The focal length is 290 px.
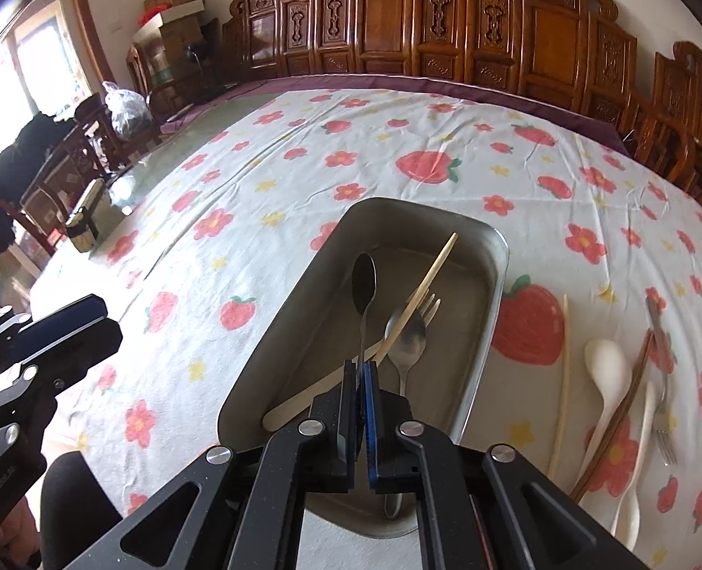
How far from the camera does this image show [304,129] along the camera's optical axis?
17.80 inches

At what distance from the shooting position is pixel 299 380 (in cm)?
19.9

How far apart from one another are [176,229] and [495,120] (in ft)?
1.767

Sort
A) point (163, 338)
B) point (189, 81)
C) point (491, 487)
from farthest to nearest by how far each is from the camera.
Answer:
1. point (189, 81)
2. point (163, 338)
3. point (491, 487)

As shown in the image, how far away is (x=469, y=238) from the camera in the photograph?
0.678 ft

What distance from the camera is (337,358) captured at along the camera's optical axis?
205mm

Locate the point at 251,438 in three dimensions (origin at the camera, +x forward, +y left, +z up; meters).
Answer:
(0.162, 0.065, -0.097)

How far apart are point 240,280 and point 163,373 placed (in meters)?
0.115

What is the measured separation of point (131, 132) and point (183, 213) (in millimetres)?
1494

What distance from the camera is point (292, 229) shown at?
296 millimetres

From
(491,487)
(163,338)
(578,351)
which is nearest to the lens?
(491,487)

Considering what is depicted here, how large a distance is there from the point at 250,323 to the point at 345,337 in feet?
0.273

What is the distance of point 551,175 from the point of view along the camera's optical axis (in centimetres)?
30.8

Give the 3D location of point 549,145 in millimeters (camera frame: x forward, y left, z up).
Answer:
(359, -321, 233)

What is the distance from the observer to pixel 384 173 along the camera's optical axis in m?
0.334

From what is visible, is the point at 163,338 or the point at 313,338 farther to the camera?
the point at 163,338

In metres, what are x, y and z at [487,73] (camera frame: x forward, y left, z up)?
(0.828, -0.518, 0.829)

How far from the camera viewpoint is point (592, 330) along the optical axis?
0.184 m

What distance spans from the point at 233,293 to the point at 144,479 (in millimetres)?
193

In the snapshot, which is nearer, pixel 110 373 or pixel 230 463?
pixel 230 463

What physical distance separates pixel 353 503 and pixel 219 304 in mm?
201

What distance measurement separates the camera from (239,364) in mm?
213

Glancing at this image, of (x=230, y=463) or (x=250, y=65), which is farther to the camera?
(x=250, y=65)
